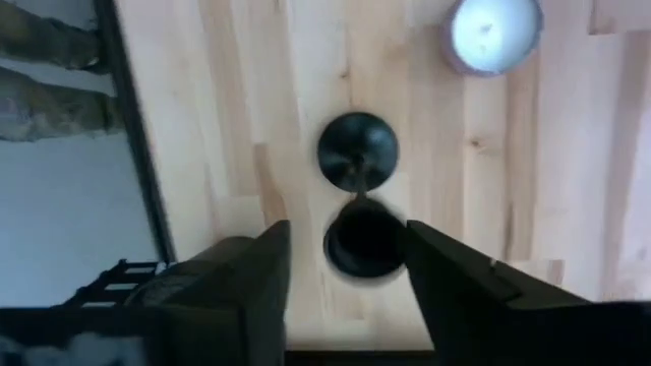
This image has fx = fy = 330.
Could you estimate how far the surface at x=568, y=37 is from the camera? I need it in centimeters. About 24.5 cm from the camera.
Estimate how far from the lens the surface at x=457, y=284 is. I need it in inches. Roughly 2.9 in from the viewpoint.
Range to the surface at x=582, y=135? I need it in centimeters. I'd estimate 26.3 cm.
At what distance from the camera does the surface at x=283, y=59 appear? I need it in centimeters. Estimated at 27.2 cm.
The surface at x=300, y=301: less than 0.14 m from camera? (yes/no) no
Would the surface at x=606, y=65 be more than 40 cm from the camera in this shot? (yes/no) no
